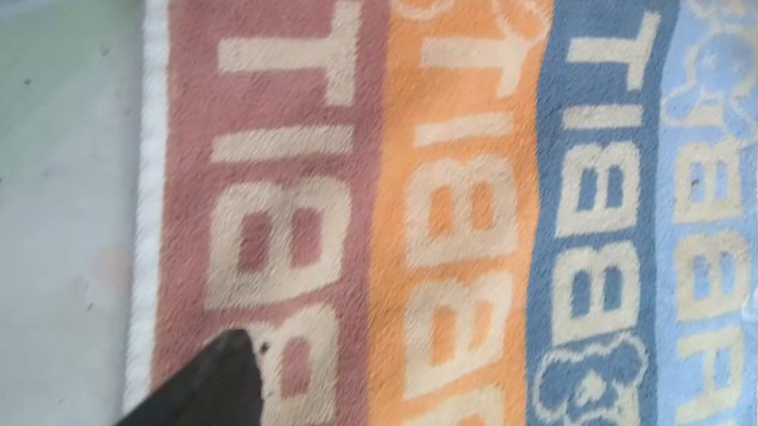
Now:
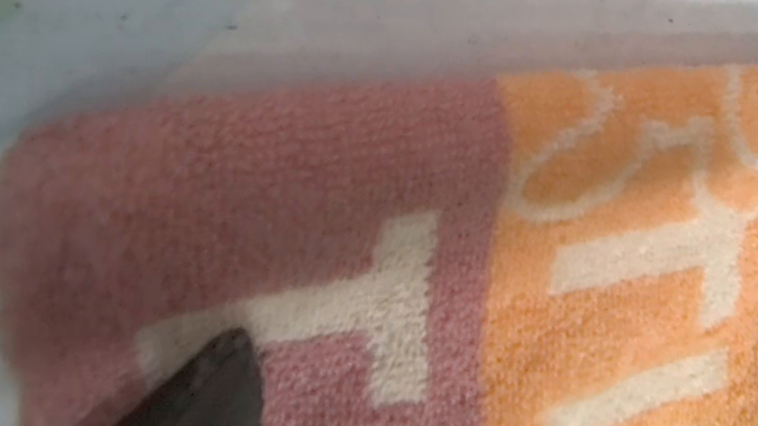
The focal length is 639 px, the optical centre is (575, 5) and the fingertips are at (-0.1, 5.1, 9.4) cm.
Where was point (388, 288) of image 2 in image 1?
[337, 47]
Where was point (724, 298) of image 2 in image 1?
[511, 83]
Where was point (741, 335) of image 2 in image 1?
[521, 106]
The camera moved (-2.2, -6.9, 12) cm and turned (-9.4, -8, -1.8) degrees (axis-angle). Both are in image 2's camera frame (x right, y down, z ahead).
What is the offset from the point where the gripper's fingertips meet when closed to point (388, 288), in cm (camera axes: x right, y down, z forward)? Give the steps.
In image 1: (337, 47)
Lens distortion: small
With the camera's turn undone = (337, 47) rotated by (9.4, 8, 1.8) degrees = (434, -64)
Parallax in y = -64 - 288 = -352 px
Pixels from centre = -64 - 5 = -69 px
Depth = (focal length * move down - pixels from centre * move ahead) / parallax = (639 * (-6.9) - (-69) * 12) / (-352) = (-4409.1 - (-828)) / (-352) = -3581.1 / (-352) = 10.2 cm
Right of the camera ~ -3.0 cm
Down from the camera ~ 4.2 cm
Offset = (right, down, depth) - fingertips = (-3.0, 4.2, 10.2) - (-0.1, 5.1, 9.4) = (-2.9, -0.9, 0.8) cm
Between the fingers? maybe
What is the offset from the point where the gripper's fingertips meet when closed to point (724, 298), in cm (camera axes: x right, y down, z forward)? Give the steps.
In image 1: (511, 83)
Lens distortion: small
With the camera's turn undone = (511, 83) rotated by (9.4, 8, 1.8) degrees = (600, -23)
Parallax in y = -23 - 298 = -321 px
Pixels from centre = -23 - 5 = -28 px
Depth = (focal length * move down - pixels from centre * move ahead) / parallax = (639 * (-6.9) - (-28) * 12) / (-321) = (-4409.1 - (-336)) / (-321) = -4073.1 / (-321) = 12.7 cm
Right of the camera ~ 3.0 cm
Down from the camera ~ 5.5 cm
Offset = (right, down, depth) - fingertips = (3.0, 5.5, 12.7) - (-0.1, 5.1, 9.4) = (3.1, 0.4, 3.3) cm
Between the fingers? no
